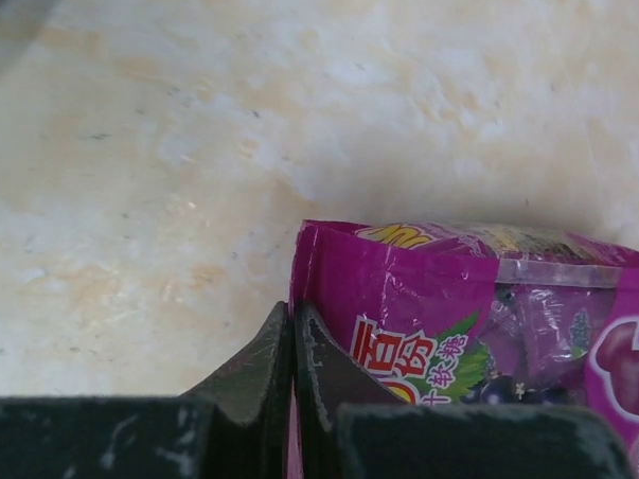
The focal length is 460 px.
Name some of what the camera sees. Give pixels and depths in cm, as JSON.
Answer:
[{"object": "beige counter", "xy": [123, 180], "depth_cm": 18.7}, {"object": "magenta candy bag", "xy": [494, 329], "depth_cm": 14.4}]

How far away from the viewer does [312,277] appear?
14.9 cm

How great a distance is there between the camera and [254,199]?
197 millimetres

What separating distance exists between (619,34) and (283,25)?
15.9cm

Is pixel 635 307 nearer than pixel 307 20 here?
Yes

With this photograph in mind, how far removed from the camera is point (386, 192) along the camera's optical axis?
206 mm

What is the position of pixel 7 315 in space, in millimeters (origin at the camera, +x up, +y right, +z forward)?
(-31, -129, 184)

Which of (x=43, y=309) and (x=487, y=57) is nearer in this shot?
(x=43, y=309)

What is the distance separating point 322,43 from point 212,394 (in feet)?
0.535

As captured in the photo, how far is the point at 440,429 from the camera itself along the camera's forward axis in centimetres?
3.2

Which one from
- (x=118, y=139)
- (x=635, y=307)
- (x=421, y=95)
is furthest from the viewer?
(x=421, y=95)

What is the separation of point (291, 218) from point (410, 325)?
85 mm

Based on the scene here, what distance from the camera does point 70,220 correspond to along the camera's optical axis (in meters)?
0.185

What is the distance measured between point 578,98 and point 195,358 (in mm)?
214

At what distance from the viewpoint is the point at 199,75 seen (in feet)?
0.616

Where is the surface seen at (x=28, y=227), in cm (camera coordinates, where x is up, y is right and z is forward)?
(0.5, -11.9, 18.2)

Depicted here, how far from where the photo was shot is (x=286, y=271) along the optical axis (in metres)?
0.203

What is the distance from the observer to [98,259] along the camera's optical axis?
18.8cm
